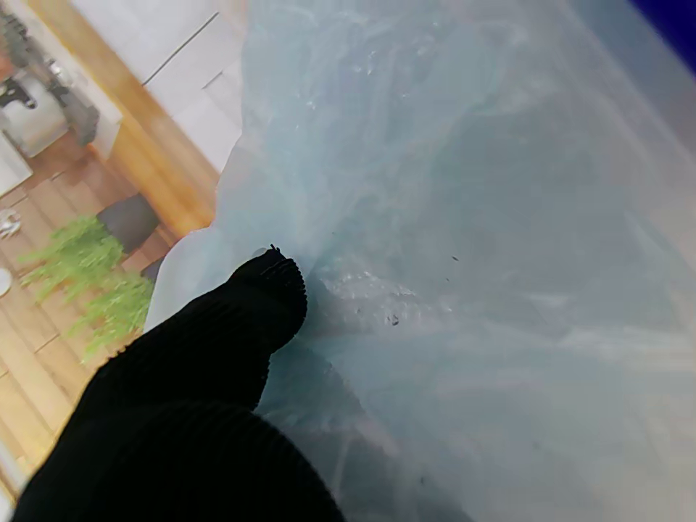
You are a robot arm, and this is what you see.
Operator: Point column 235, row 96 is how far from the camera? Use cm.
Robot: Maybe 44.1 cm.
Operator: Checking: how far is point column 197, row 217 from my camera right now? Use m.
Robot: I'd say 0.429 m.
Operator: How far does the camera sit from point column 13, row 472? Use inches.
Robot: It's 13.0 in away.
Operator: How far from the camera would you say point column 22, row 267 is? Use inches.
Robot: The depth is 15.1 in.
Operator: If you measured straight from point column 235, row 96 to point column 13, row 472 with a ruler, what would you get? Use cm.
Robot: Around 42.1 cm.
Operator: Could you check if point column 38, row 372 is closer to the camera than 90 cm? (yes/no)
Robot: yes
